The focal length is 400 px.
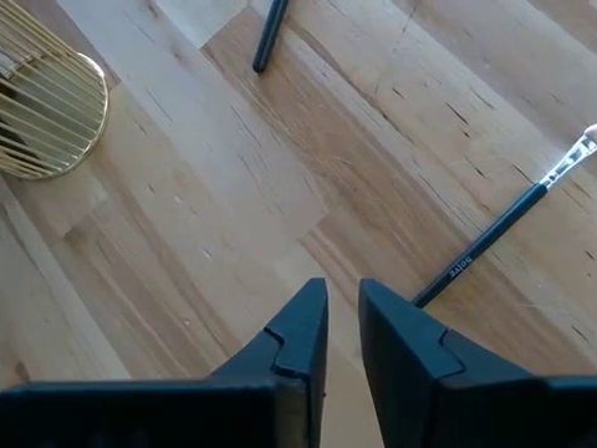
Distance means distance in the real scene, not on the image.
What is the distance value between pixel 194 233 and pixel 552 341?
17.0 centimetres

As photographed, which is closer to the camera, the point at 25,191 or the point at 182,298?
the point at 182,298

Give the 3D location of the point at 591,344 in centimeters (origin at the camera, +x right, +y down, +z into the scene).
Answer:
(12.1, 5.0, 16.2)

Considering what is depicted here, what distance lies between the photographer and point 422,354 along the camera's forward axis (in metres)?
0.07

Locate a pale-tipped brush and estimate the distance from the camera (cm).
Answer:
(506, 224), 17.6 cm

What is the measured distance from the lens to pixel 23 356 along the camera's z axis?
0.21 metres

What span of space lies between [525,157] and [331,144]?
8.9 centimetres

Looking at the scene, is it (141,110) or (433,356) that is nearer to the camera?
(433,356)

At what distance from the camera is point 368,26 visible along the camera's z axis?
20.7 cm

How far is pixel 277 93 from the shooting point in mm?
210

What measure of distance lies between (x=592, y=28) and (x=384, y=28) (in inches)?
3.80

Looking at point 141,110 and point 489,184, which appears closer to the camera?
point 489,184

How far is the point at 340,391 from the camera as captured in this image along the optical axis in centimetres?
17.8

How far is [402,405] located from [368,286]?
1.28 inches

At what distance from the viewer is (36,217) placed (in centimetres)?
22.5

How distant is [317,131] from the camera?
0.664 ft

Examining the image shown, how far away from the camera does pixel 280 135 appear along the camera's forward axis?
0.21 metres

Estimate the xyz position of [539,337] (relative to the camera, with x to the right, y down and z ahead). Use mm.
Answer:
(101, 48, 167)
